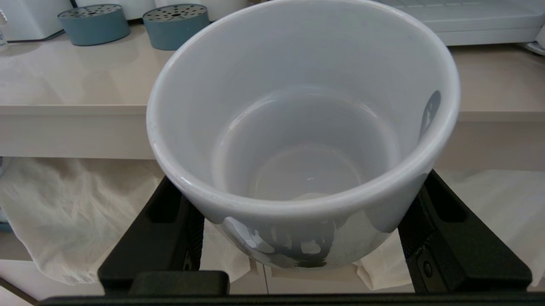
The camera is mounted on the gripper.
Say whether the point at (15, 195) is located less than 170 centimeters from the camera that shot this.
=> Yep
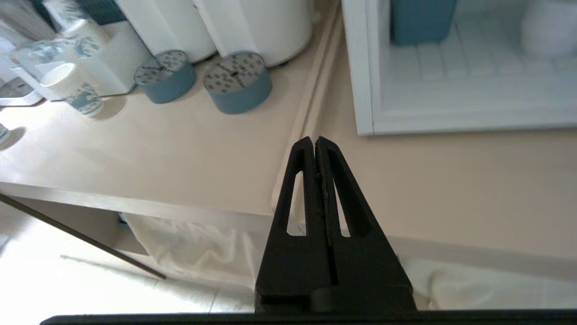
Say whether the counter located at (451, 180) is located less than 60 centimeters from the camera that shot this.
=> Yep
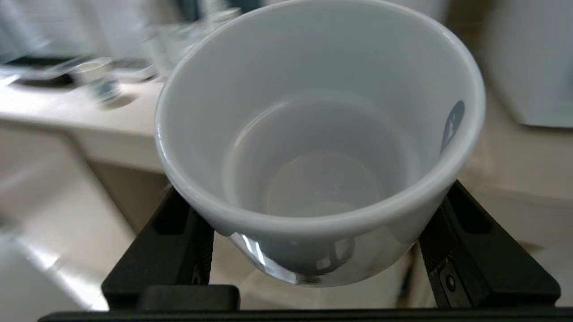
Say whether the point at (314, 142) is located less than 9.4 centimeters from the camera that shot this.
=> Nope
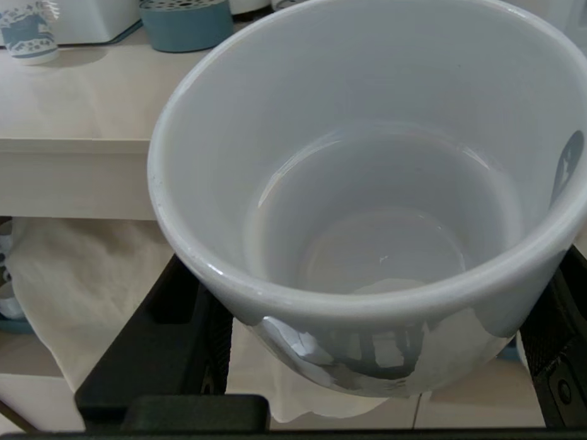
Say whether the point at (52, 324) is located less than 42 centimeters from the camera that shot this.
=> Nope
